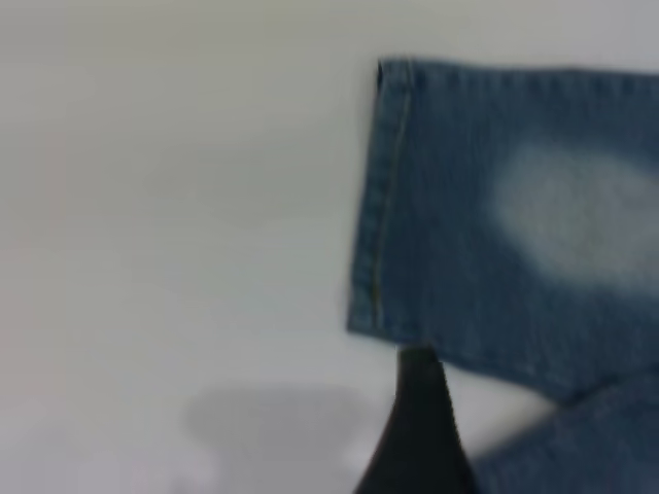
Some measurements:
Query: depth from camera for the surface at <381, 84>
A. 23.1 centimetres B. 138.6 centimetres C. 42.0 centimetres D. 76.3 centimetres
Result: C
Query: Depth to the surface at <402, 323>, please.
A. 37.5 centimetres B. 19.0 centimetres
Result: A
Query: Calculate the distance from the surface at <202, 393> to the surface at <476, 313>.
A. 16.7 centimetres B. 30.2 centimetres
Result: A
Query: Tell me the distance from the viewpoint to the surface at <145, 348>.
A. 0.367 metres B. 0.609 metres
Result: A
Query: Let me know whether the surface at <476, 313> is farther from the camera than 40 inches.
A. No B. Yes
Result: A
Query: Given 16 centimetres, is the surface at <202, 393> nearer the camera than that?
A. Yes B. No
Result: B
